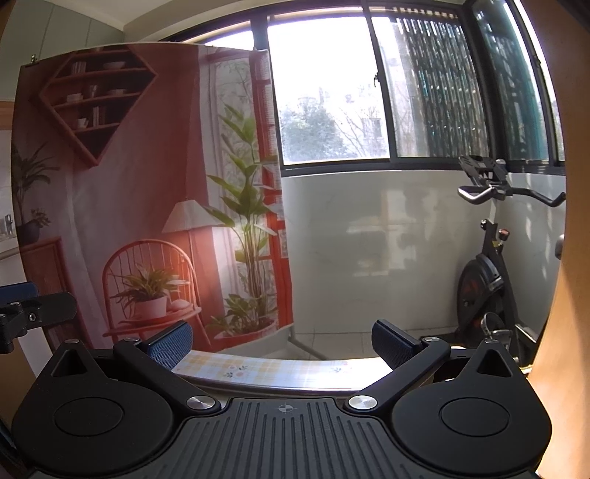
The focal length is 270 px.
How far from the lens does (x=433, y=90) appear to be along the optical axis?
1350 millimetres

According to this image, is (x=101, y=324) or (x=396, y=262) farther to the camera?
(x=396, y=262)

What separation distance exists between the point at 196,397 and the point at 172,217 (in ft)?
3.67

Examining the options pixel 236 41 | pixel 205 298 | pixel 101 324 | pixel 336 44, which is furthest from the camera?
pixel 236 41

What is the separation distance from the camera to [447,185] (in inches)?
52.16

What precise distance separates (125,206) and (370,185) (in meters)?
1.22

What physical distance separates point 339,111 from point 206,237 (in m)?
1.10

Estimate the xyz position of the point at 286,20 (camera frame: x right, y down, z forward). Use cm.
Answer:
(2.9, -161.4, 135.9)

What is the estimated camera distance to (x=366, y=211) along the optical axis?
58.09 inches

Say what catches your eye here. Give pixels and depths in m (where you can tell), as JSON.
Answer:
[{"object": "backdrop", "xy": [147, 165], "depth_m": 0.975}, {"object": "bike", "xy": [486, 265], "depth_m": 1.018}, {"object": "window", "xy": [369, 91]}, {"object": "tablecloth", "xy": [265, 368], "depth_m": 0.691}]

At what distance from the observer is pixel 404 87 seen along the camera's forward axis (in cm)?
137.3

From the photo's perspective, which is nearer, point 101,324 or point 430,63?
point 101,324

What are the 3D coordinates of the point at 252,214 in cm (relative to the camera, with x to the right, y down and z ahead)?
(-14.1, -20.4, 128.1)

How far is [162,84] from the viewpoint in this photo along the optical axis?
0.92m

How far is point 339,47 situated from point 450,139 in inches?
36.23

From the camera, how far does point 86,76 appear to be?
0.73m

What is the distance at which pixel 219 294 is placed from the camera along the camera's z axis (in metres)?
1.25

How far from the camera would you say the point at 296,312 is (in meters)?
1.69
